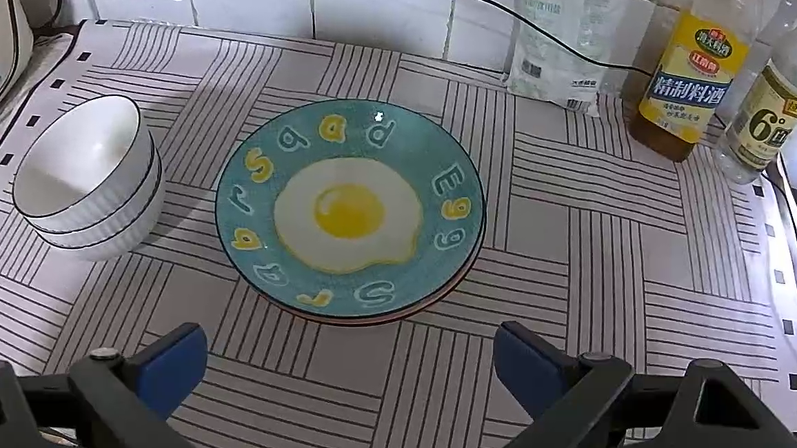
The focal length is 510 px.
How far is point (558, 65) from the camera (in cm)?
43.8
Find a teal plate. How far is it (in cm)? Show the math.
Location: (350, 211)
Opposite edges: (216, 211), (485, 211)
Apparent size = 485 - 216 = 269 px
Real size ~ 19.4 cm
Depth = focal length * real size / apparent size = 510 * 19.4 / 269 = 36.8 cm
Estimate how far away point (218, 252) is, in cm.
39.5
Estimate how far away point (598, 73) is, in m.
0.44
